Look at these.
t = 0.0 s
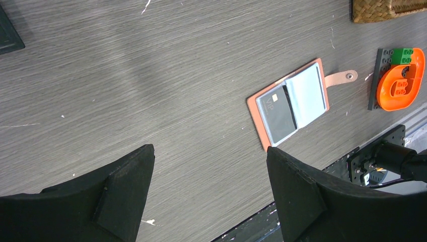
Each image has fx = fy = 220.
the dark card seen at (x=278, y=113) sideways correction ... 11 cm to the right
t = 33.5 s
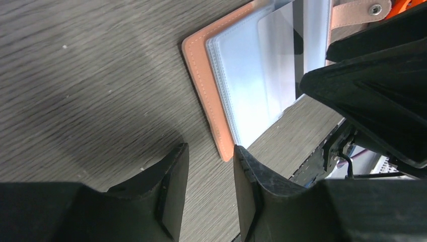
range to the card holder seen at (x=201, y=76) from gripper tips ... 5 cm
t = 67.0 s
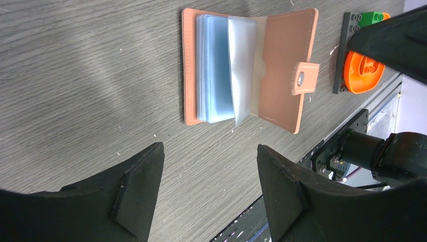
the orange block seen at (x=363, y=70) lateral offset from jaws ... 25 cm to the right
